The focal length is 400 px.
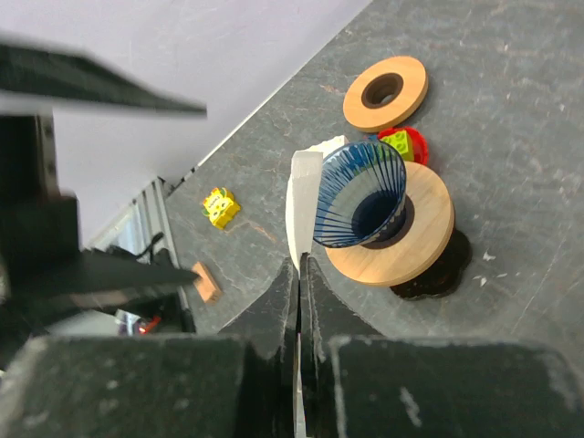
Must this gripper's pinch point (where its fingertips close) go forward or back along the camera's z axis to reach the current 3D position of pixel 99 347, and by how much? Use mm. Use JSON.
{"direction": "back", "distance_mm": 115}

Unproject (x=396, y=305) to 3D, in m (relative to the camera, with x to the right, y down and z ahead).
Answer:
(0.108, 0.089, 0.404)

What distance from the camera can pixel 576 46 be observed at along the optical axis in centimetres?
41.8

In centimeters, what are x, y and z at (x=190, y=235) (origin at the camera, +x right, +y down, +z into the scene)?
(-17.2, 2.9, 67.5)

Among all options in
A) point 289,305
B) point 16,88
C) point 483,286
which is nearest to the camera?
point 289,305

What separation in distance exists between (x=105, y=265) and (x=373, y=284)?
0.201m

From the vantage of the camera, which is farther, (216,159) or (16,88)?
(216,159)

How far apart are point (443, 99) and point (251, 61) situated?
0.407 m

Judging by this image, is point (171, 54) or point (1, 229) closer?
point (1, 229)

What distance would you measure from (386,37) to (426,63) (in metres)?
0.113

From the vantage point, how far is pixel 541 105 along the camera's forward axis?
1.347 ft

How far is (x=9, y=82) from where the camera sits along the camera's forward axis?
0.153 m

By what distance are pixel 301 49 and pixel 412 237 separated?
0.580 m

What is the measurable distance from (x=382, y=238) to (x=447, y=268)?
110mm

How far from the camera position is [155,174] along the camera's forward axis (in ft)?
2.765

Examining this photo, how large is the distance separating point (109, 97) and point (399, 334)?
330 millimetres

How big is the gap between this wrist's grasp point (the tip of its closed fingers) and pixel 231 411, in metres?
0.118

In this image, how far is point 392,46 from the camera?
59.9cm

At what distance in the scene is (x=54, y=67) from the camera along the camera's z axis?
0.536 ft

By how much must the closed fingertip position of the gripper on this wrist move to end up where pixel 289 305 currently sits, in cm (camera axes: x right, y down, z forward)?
(-0.4, 0.4, -5.2)

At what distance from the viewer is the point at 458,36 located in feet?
1.735

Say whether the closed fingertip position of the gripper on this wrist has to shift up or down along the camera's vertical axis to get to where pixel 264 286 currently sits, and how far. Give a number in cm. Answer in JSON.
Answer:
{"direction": "down", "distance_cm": 7.2}

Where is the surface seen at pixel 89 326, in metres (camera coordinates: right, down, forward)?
(-0.364, 0.194, 0.718)

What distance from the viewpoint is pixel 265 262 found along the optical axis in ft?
1.775

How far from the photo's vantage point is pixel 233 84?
2.542 ft

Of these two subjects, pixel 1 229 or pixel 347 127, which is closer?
pixel 1 229

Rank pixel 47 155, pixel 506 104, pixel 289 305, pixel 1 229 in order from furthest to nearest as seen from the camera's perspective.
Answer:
pixel 506 104 > pixel 47 155 > pixel 1 229 > pixel 289 305
